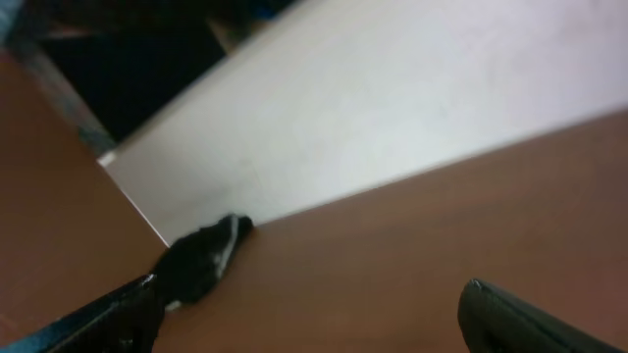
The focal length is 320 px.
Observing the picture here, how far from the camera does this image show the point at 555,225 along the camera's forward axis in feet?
1.149

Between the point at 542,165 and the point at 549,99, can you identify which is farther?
the point at 549,99

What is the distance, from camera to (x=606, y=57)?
0.448 meters

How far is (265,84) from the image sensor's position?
669 mm

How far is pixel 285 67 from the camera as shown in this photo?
63.3cm

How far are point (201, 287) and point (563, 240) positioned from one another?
2.046 ft

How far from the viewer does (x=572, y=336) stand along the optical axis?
0.197ft

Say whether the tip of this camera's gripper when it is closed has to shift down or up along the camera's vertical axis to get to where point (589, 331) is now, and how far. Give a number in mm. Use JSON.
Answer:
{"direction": "down", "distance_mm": 88}

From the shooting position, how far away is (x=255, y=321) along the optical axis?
1.622 feet

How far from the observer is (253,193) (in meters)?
0.836

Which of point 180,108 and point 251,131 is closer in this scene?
point 251,131

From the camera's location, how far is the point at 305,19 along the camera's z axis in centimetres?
57.4

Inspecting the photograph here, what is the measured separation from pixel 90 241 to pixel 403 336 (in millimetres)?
923

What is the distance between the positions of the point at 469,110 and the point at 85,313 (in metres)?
0.596

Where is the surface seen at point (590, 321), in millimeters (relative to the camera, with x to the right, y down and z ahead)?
(223, 117, 252)

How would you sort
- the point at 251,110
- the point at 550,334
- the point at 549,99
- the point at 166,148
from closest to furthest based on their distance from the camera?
the point at 550,334
the point at 549,99
the point at 251,110
the point at 166,148

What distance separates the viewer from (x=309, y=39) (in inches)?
23.21

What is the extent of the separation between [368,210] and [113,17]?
29.28 inches

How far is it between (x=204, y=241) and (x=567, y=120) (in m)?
0.812

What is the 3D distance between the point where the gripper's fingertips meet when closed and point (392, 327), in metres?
0.301

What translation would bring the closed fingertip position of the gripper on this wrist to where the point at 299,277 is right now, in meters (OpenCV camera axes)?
(-0.019, 0.137, 0.443)

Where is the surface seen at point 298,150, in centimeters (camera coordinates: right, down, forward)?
(-2.8, -5.6, 71.8)

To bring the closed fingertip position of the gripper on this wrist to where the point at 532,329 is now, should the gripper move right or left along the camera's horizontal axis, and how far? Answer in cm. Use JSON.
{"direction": "right", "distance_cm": 4.6}

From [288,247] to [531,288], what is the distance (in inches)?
17.41

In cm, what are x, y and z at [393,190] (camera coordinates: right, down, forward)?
(16.4, 3.1, 63.3)

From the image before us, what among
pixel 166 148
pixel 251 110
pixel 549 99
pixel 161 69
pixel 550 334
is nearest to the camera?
pixel 550 334

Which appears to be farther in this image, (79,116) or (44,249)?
(79,116)
